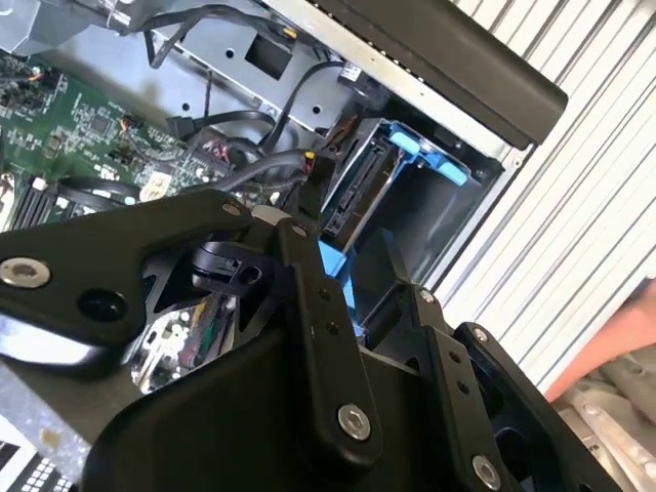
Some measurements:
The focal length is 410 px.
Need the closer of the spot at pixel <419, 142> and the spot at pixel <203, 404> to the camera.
spot at pixel <203, 404>
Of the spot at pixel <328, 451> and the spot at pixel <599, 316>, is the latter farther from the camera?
Yes.
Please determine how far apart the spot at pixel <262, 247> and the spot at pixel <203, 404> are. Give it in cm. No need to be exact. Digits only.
5
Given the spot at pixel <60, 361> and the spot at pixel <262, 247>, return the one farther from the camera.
spot at pixel <262, 247>
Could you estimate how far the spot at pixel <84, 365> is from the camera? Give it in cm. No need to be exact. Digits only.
6
